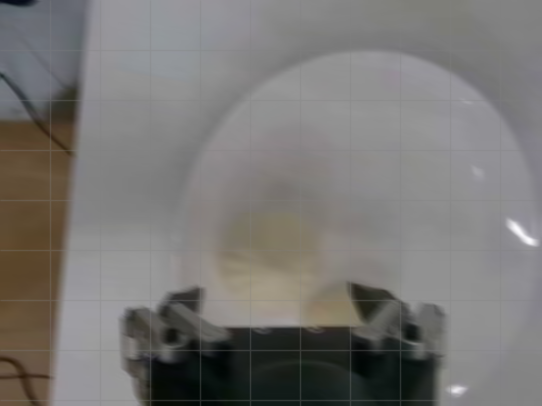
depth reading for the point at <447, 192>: 0.33 meters
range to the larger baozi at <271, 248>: 0.30 meters
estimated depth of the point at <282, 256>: 0.31 meters
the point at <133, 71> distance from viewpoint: 0.28 meters
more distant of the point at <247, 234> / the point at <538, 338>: the point at <538, 338>
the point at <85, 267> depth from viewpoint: 0.28 meters
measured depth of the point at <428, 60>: 0.32 meters
